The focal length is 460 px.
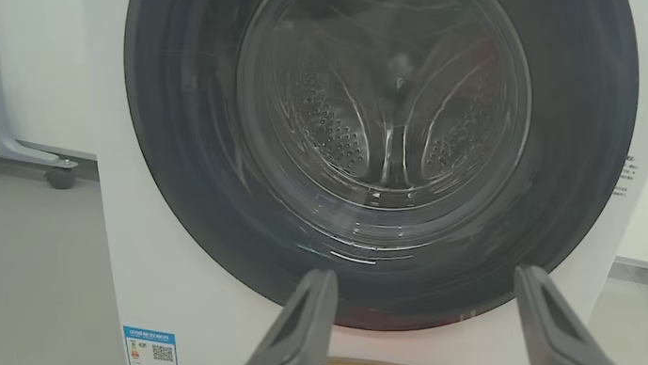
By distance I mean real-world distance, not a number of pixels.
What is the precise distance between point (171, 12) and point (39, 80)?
0.85 m

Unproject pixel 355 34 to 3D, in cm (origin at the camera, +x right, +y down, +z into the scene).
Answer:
(3.6, -15.7, 50.9)

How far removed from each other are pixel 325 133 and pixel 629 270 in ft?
3.83

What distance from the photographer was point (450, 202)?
51.9 centimetres

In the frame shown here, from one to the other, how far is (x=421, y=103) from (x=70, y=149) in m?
0.99

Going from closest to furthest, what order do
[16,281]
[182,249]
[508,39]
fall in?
[508,39]
[182,249]
[16,281]

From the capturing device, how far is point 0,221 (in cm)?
99.7

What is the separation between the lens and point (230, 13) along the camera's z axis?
49.5 cm

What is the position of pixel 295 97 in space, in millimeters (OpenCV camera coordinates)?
(-28, -95, 551)

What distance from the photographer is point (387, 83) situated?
0.52 metres

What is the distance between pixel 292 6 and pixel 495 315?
42.5cm

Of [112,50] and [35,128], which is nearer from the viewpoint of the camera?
[112,50]

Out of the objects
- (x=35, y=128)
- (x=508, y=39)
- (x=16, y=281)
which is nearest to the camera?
(x=508, y=39)

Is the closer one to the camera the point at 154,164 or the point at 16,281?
the point at 154,164

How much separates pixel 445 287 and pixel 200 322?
0.33 m

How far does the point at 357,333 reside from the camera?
0.58 m

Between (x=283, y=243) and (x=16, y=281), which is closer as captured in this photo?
(x=283, y=243)

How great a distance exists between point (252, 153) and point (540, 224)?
1.070ft

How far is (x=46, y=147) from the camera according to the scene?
1234 millimetres

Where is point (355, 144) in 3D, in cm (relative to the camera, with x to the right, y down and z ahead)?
(4.0, -4.5, 56.0)

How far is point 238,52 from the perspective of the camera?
0.51m

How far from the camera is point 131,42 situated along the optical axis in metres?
0.50

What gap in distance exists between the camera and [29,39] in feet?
3.77
